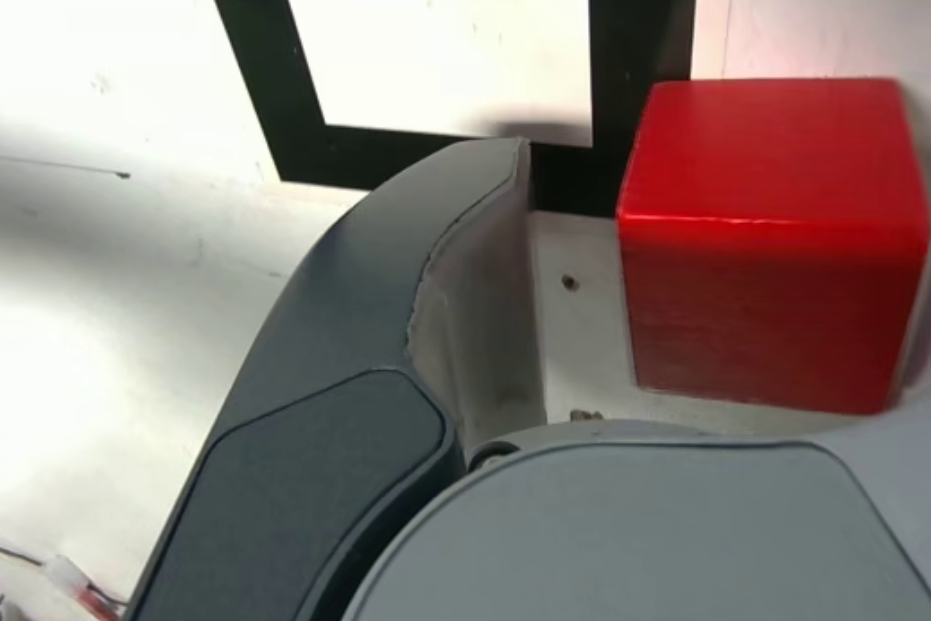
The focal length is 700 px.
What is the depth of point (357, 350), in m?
0.078
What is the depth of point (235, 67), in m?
0.155
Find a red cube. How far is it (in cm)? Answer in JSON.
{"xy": [774, 243], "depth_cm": 9.3}
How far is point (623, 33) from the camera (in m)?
0.124
